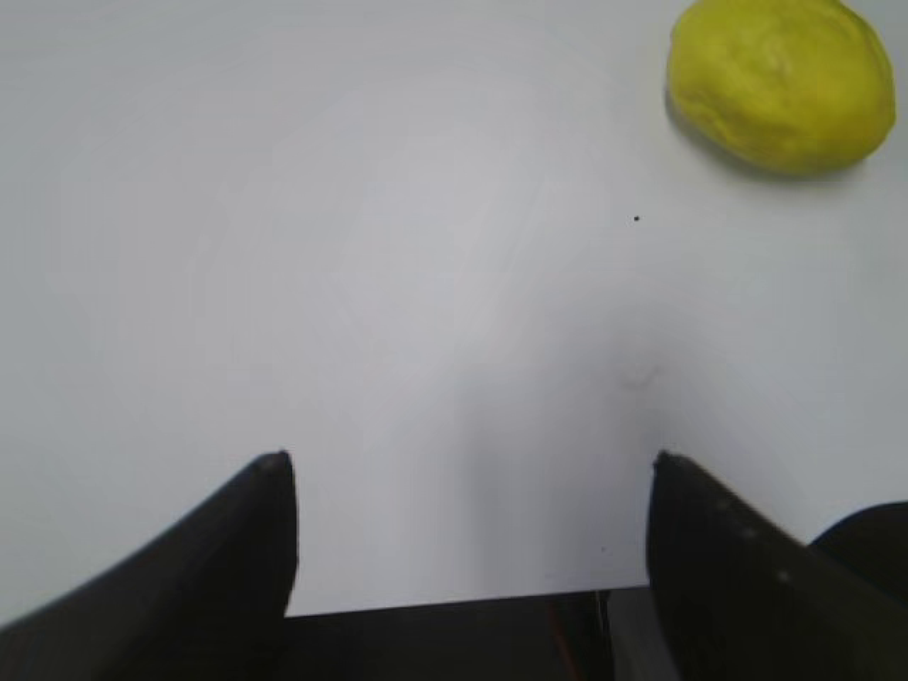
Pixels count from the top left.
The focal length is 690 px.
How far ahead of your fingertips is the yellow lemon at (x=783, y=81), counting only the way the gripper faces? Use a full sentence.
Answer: Counting only the direction the gripper points, the yellow lemon at (x=783, y=81) is ahead of the jaw tips by 152 mm.
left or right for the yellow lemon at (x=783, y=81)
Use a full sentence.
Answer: The side of the gripper that the yellow lemon at (x=783, y=81) is on is the right.
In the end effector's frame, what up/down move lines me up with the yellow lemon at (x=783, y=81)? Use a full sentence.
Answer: For the arm to point straight at the yellow lemon at (x=783, y=81), its up/down shift in the gripper frame is 65 mm up.
